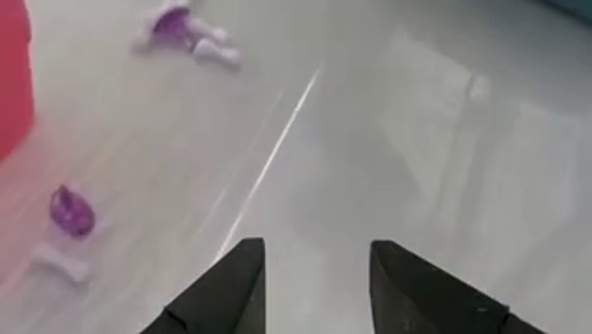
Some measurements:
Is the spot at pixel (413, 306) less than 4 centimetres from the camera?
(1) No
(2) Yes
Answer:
1
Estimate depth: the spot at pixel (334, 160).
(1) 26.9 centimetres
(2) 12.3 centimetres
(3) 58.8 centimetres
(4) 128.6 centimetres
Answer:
1
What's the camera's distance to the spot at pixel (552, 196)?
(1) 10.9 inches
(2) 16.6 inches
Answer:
1
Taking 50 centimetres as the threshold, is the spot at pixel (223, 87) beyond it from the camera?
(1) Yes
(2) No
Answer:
2
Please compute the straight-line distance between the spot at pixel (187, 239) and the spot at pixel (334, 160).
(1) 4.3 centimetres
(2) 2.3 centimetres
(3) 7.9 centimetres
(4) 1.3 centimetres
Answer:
3
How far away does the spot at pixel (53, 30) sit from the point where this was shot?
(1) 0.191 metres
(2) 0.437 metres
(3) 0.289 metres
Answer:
3
